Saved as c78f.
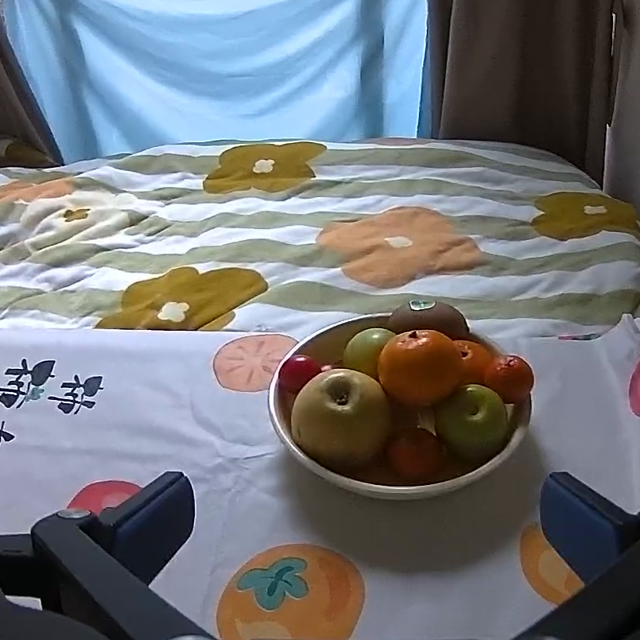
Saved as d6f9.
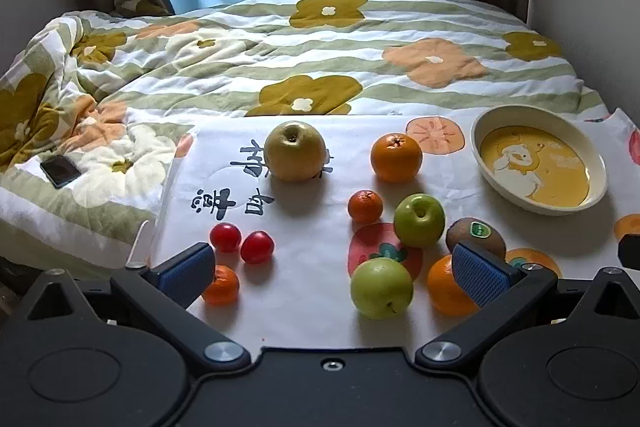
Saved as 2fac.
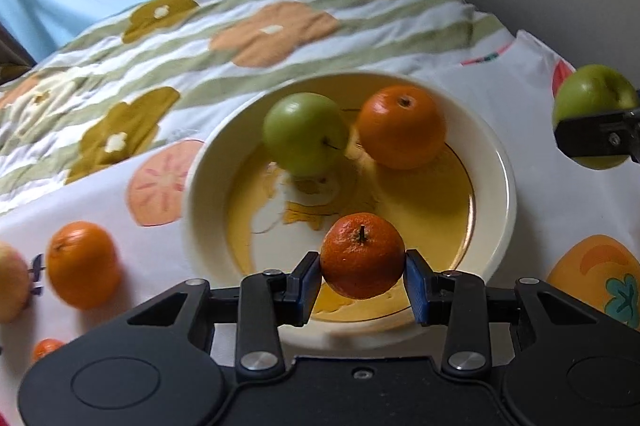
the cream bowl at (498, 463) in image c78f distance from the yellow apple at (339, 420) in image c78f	4.4 inches.
